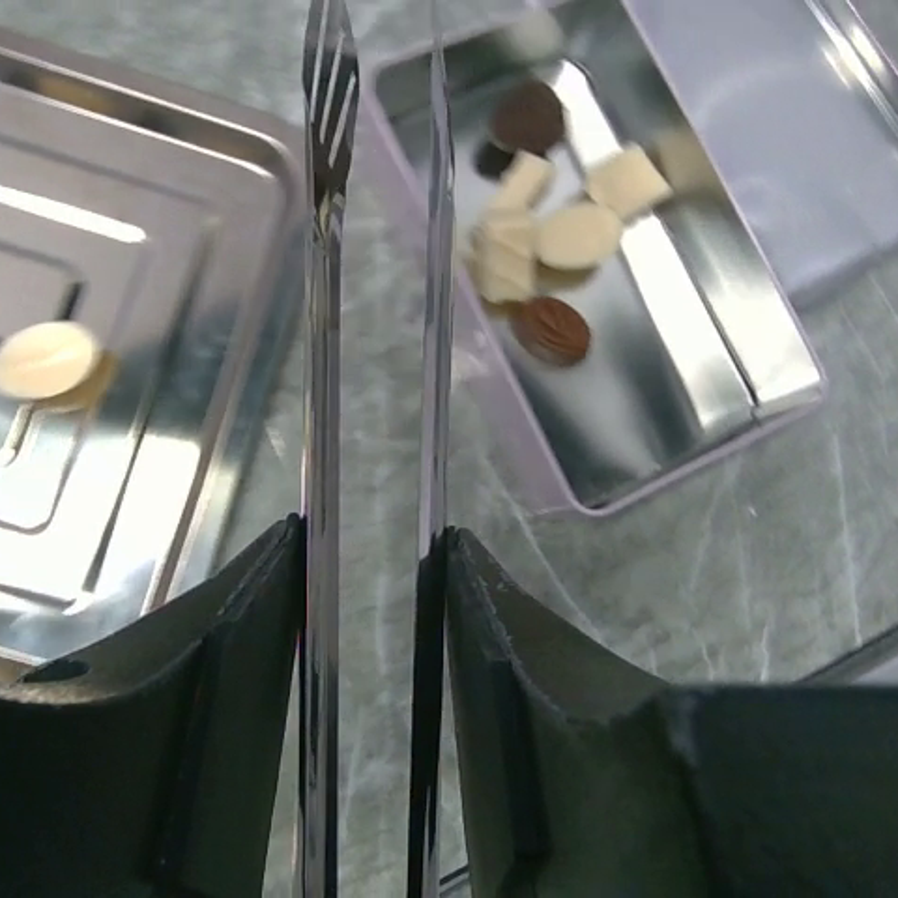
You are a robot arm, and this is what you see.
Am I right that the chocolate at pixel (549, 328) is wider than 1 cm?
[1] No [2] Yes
2

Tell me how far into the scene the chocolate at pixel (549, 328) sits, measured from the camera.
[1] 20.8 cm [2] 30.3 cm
2

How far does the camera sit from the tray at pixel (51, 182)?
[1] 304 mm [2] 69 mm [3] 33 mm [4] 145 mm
1

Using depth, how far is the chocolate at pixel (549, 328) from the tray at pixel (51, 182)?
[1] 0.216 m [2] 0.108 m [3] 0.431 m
1

